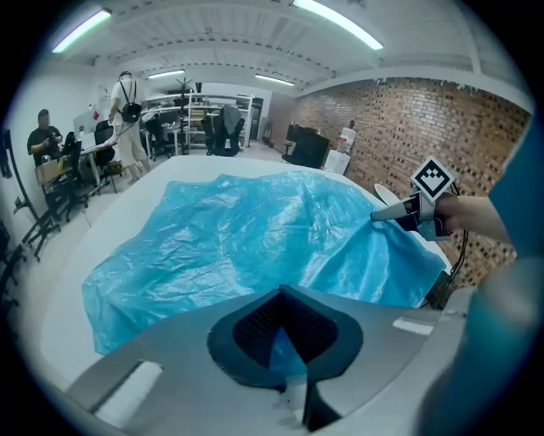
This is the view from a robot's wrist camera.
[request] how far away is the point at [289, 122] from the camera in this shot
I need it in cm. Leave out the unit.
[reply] 431.4
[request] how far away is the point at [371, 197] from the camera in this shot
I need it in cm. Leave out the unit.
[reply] 45.4
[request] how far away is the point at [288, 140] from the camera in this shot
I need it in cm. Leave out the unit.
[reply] 319.2
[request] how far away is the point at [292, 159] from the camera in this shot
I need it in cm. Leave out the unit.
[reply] 239.2
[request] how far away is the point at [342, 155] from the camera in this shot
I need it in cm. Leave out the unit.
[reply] 189.4
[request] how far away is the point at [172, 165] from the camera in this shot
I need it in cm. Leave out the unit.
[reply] 31.0
